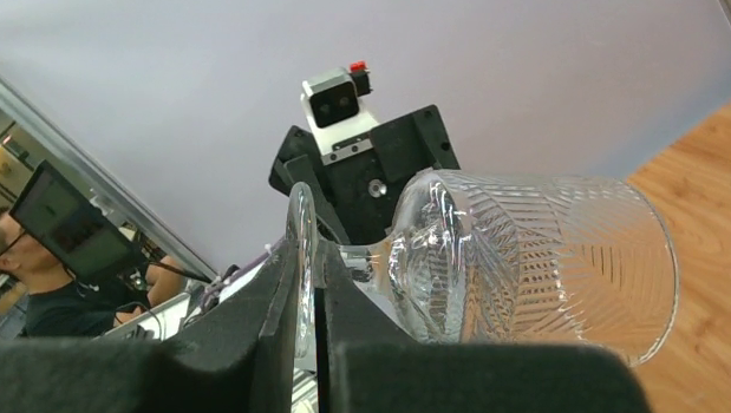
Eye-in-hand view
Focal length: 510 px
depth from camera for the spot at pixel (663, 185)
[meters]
0.869 m.

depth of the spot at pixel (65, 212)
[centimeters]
76.0 cm.

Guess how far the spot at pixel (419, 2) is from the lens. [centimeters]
82.0 cm.

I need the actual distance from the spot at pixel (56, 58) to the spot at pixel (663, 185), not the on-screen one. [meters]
1.014 m.

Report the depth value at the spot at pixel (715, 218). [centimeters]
76.4 cm.

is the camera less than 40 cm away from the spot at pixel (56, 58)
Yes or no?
No.

